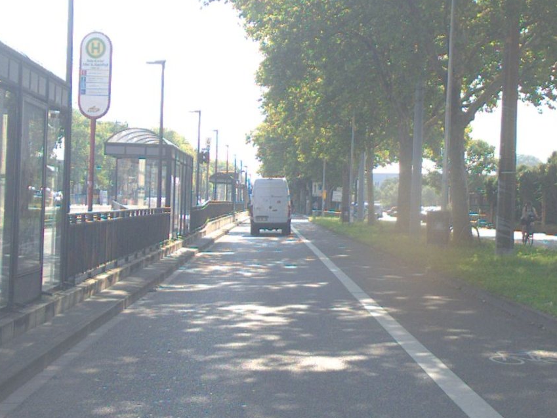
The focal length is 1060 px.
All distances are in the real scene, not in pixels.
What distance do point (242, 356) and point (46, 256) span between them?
328cm

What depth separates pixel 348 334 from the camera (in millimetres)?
12079

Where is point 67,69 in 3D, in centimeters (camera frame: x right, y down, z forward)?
(-291, -184, 1470)

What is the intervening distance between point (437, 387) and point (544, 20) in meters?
25.2

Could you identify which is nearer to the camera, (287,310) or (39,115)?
(39,115)

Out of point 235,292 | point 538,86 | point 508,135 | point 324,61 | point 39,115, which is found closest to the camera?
point 39,115

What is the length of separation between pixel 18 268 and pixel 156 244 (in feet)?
48.2

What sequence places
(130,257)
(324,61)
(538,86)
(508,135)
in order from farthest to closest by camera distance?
(538,86) > (324,61) > (508,135) > (130,257)

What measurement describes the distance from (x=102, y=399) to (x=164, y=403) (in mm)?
479

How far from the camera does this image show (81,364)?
9741 mm

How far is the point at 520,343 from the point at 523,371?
2004mm

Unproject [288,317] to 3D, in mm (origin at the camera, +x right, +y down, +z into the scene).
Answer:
(124, 1343, 13733)

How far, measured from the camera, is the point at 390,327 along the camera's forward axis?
1271cm

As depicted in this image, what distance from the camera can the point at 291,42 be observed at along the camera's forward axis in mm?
37423

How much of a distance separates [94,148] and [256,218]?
32.7m

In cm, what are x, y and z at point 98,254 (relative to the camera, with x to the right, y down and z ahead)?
(-278, 67, 1645)

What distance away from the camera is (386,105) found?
57.5 metres

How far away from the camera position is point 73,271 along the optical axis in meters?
14.4

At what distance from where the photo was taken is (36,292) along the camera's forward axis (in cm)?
1210

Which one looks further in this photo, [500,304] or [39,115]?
[500,304]

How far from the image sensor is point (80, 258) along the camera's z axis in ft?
48.4

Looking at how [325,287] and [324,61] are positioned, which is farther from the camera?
[324,61]

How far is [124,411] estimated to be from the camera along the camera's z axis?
301 inches
